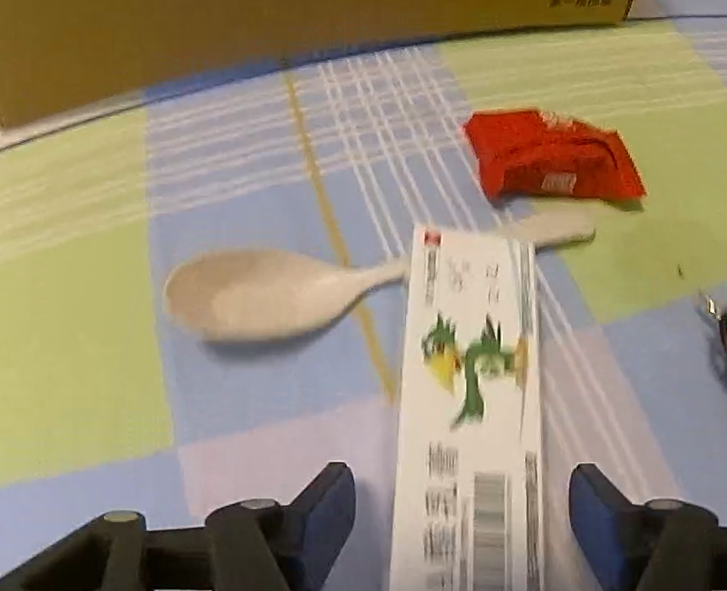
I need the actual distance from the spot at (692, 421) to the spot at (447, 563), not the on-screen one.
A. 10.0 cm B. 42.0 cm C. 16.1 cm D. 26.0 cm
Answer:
A.
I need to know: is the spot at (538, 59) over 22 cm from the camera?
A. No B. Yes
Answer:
B.
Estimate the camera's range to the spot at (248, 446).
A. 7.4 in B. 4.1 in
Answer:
A.
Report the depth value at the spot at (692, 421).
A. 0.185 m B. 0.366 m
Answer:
A.
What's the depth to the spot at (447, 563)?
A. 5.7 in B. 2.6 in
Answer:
A.
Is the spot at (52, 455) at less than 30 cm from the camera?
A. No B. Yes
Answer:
B.
